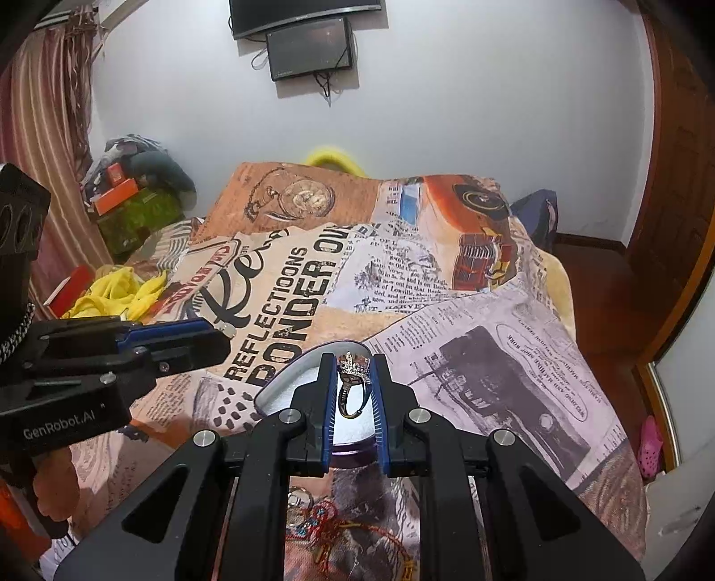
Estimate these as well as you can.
the depth at pixel (420,153)? Roughly is fine.
1218 mm
What's the camera's distance to pixel (490,359)? Roughly is fine.
222 mm
How far away from the viewer does pixel (377,284) sit? Roughly is fine.
332 mm
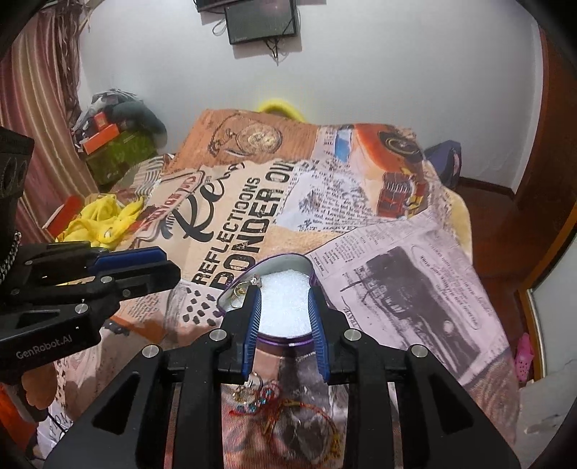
the depth at pixel (135,151)? Roughly is fine.
1304 mm
What's the camera's distance to pixel (128,216)? Roughly is fine.
506 mm
How far away from the viewer does pixel (321,318) sit? Roughly is fine.
91 mm
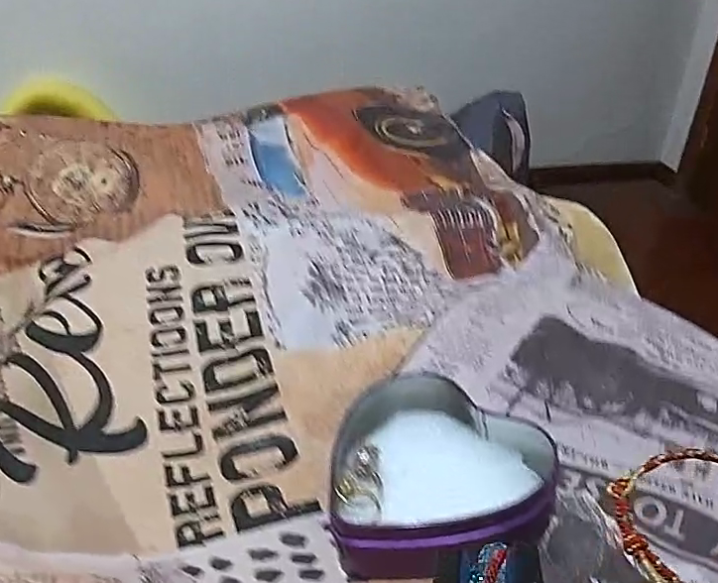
the depth at pixel (512,433)? Roughly is fine.
264 mm
What's the camera's distance to pixel (584,56)? Roughly is fine.
1742 mm
How far away from the viewer does pixel (702,138) sit? Roughly is fine.
1920 mm
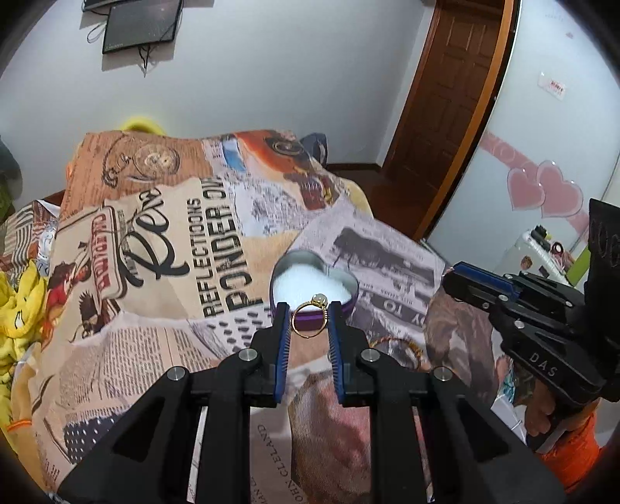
the depth at pixel (297,87)? Roughly is fine.
1292 mm
What's the camera's distance to pixel (272,399)? Roughly is fine.
65 mm
How far away from the viewer does pixel (150,173) sit? Roughly is fine.
442 mm
